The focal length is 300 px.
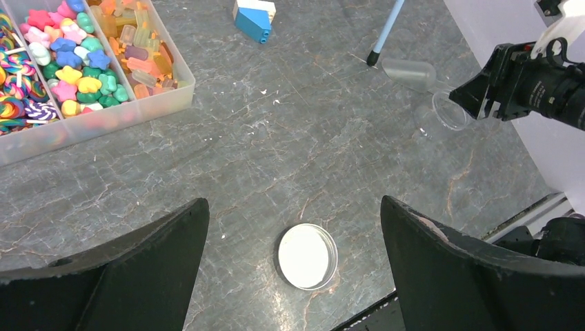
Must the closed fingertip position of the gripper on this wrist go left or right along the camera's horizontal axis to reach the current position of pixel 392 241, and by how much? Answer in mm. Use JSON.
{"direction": "right", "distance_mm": 43}

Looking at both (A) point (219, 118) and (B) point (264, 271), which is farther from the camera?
(A) point (219, 118)

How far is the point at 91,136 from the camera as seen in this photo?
1.129ft

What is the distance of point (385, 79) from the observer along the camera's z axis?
58.5cm

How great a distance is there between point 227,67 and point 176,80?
94mm

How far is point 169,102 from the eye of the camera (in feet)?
1.202

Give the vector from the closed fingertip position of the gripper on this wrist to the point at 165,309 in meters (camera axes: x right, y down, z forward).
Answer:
(-0.043, 0.030, -0.048)

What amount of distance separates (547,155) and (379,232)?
0.540 m

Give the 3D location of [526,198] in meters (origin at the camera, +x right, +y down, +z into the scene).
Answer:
(0.494, 0.070, 0.635)

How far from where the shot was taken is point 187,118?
403 millimetres

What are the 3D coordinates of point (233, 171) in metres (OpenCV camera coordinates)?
(-0.086, 0.007, 0.403)

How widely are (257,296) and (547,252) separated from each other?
16.99 inches

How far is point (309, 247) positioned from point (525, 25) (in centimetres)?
71.8

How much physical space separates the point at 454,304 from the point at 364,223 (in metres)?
0.385

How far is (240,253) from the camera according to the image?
37.1cm

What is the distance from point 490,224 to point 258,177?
0.459 m

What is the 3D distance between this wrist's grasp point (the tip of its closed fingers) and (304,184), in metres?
0.290

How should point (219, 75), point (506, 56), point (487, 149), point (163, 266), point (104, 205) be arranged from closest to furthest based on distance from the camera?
1. point (163, 266)
2. point (104, 205)
3. point (506, 56)
4. point (219, 75)
5. point (487, 149)

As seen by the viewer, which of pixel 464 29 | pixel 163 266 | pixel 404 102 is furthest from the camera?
pixel 464 29

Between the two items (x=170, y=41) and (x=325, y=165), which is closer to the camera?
(x=170, y=41)

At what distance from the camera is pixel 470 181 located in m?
0.583

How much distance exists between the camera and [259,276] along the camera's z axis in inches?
14.59

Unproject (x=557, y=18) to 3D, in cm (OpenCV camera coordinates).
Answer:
(29.3, -16.6, 33.3)

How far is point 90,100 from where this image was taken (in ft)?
1.099

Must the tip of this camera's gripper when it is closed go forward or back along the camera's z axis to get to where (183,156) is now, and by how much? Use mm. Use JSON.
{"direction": "forward", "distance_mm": 234}

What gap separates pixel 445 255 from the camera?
3.27 inches

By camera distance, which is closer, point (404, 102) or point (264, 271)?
point (264, 271)
